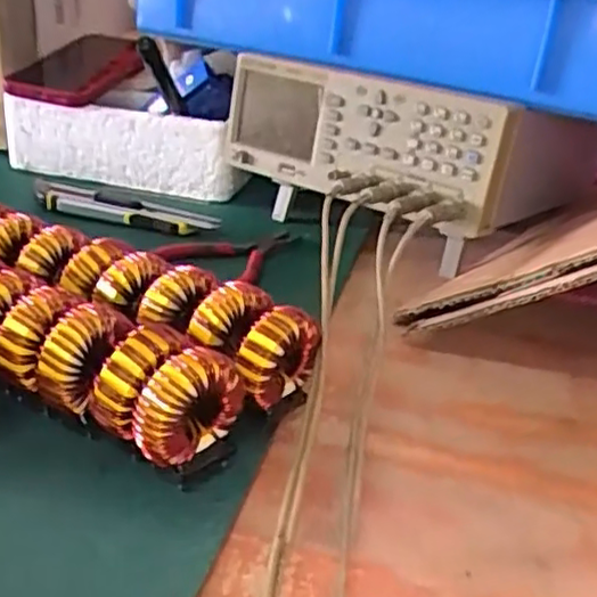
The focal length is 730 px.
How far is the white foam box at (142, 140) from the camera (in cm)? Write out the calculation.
Opposite edges: (7, 143), (250, 176)
Actual size ≈ 21.1 cm
Size in pixels = √((250 - 7)² + (176 - 143)²) = 245 px
Depth = focal length × actual size / size in pixels = 730 × 21.1 / 245 = 62.9 cm
